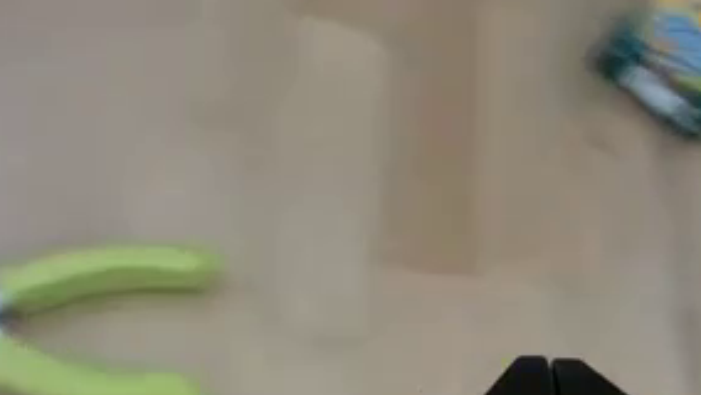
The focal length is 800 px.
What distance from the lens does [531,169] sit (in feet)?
1.228

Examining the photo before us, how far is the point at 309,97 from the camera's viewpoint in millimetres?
377

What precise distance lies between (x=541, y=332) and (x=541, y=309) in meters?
0.011

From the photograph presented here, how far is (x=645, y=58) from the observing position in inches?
15.93

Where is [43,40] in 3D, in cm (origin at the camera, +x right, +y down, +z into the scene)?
(-13.0, -6.6, 37.0)

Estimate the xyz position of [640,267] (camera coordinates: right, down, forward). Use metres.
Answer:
(0.134, 0.032, 0.353)

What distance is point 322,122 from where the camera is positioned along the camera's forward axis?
14.55 inches

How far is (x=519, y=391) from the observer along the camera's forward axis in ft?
0.291

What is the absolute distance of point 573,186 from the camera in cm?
37.3

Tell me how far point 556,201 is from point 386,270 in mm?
92

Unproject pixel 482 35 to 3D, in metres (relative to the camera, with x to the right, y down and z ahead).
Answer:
(0.070, -0.084, 0.416)

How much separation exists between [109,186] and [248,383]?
0.100 meters

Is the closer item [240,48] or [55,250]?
[55,250]

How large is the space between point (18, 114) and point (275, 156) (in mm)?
103

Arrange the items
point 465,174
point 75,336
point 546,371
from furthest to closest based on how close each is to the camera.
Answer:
point 465,174, point 75,336, point 546,371

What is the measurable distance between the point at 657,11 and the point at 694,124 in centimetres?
6.6

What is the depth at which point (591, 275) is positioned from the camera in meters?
0.347

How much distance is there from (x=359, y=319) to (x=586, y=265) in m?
0.108

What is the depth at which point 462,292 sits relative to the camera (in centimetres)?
33.3

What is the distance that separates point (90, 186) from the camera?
335 millimetres

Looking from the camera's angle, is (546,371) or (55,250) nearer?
(546,371)

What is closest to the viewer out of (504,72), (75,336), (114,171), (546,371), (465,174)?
(546,371)

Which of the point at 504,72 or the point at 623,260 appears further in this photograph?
the point at 504,72
